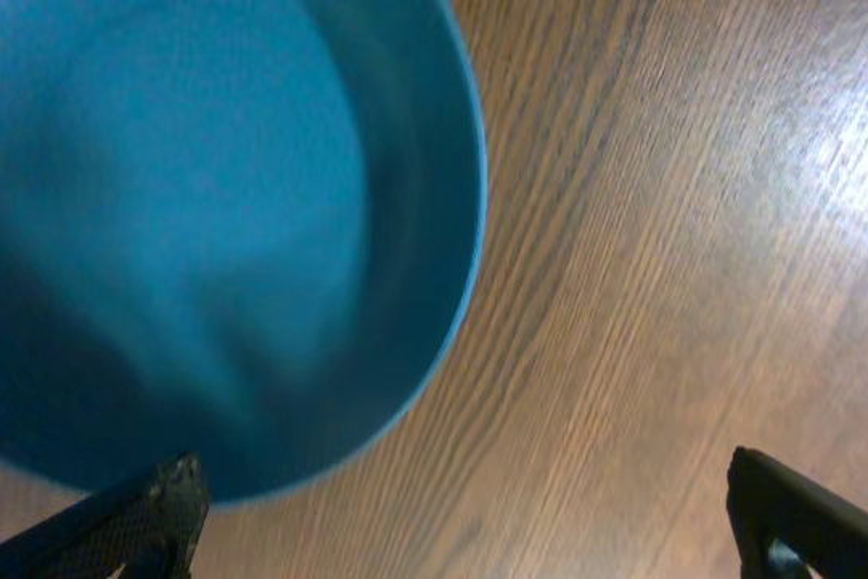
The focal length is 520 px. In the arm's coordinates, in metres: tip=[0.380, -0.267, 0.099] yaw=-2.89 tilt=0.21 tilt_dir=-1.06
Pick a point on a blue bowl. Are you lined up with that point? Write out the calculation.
Blue bowl: at (219, 187)
Going straight down, the gripper lands at: (471, 317)
Gap right in the picture: about -0.092 m
Gap up in the picture: about 0.047 m
Picture right, in the arm's axes = (cos(yaw), sin(yaw)) = (cos(-2.89), sin(-2.89)) = (-0.969, -0.249)
Picture up, in the arm's axes = (-sin(yaw), cos(yaw)) = (0.249, -0.969)
Move = gap right * picture right + gap up * picture up = -0.092 * (-0.969, -0.249) + 0.047 * (0.249, -0.969) = (0.101, -0.023) m
Goal = tip + move = (0.380, -0.267) + (0.101, -0.023) = (0.481, -0.290) m
Distance to move = sqrt(0.101^2 + (-0.023)^2) = 0.104 m
Lined up (within 0.02 m)? 0.104 >= 0.02, so no
